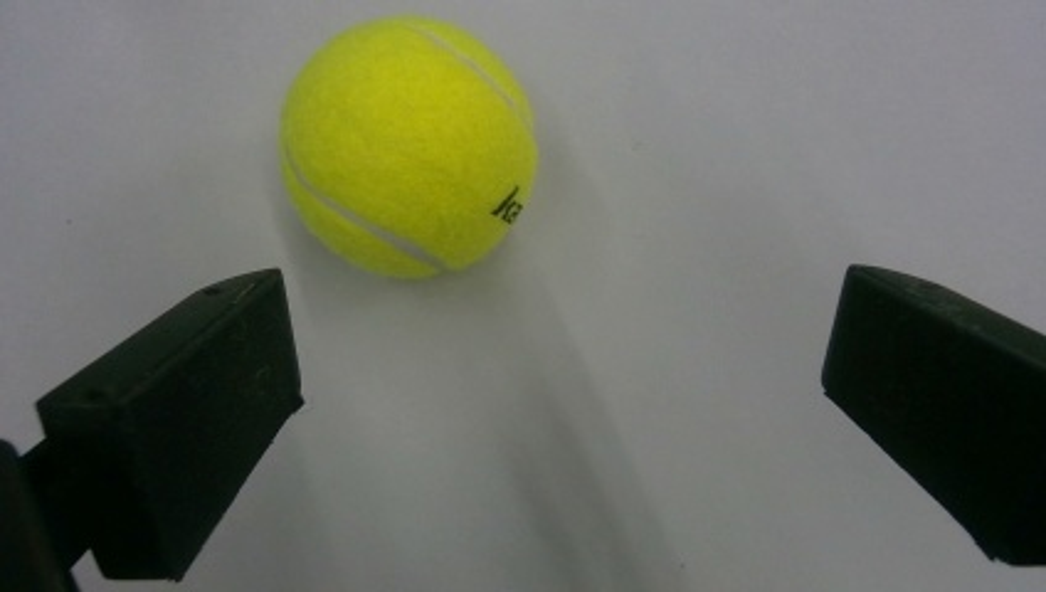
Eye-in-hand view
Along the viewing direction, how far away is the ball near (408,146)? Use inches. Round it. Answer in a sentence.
The estimated depth of the ball near (408,146) from the camera is 4 inches.
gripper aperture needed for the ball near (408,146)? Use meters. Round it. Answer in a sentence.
Width-wise, the ball near (408,146) comes in at 0.06 meters.
